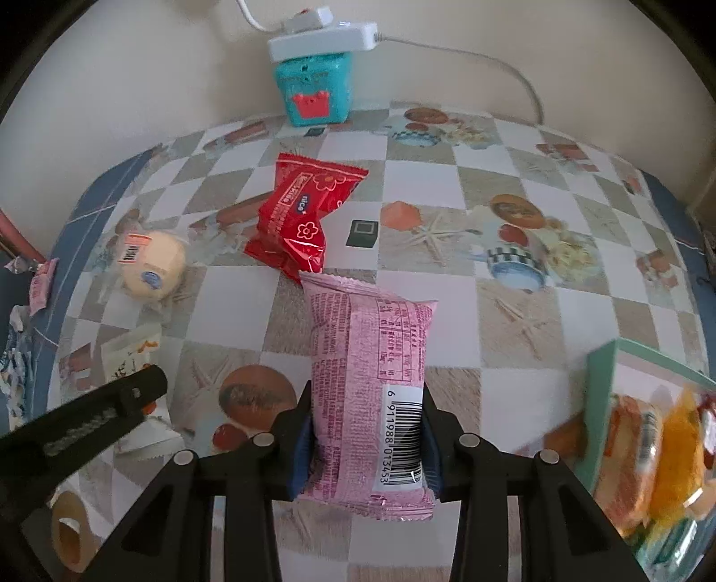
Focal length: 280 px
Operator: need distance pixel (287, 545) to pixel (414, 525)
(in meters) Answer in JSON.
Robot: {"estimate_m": 0.073}
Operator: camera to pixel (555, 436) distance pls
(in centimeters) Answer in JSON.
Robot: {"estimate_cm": 12.6}
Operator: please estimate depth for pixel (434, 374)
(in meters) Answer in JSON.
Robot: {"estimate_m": 0.149}
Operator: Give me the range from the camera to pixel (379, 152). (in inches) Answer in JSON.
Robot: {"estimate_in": 9.1}
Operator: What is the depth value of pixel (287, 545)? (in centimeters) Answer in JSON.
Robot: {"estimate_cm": 11.3}
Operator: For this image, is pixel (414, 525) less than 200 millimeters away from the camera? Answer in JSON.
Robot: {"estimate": true}
